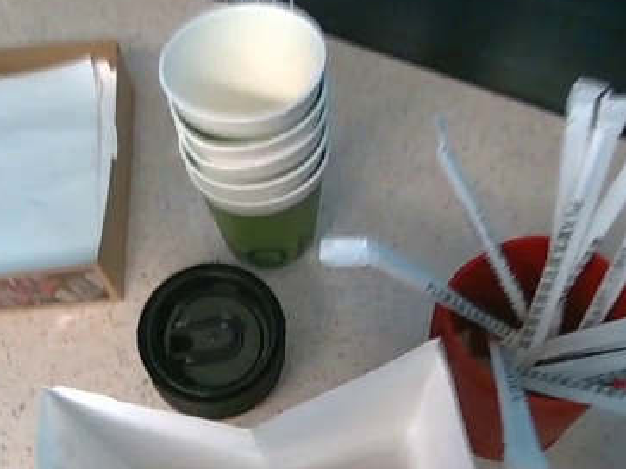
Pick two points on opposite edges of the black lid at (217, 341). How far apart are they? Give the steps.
Real span: about 8.8 cm
Opposite edges: (138, 341), (283, 341)
Apparent span = 283 - 138 = 145 px
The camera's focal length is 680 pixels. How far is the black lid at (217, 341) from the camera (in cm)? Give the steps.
Distance from the camera = focal length * real span / apparent span = 680 * 8.8 / 145 = 41.3 cm
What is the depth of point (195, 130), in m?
0.354
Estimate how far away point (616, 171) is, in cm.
51.3
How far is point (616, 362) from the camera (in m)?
0.317
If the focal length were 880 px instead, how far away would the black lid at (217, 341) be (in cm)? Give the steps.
Distance from the camera = focal length * real span / apparent span = 880 * 8.8 / 145 = 53.4 cm
